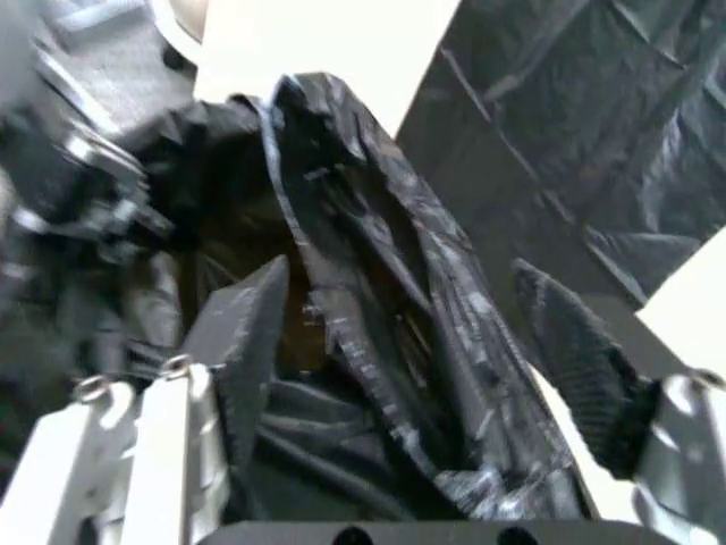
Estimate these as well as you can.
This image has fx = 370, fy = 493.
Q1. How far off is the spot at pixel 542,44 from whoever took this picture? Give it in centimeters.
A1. It's 35.0 centimeters away.

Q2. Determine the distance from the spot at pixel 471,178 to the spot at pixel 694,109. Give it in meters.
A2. Around 0.192 meters.

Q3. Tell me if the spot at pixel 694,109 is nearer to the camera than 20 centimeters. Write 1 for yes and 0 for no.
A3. 0

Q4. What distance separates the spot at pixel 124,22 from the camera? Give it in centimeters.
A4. Its depth is about 105.1 centimeters.

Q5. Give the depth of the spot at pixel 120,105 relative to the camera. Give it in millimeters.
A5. The depth is 885 millimeters.

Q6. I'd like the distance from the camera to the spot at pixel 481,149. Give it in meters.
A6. 0.408 meters.

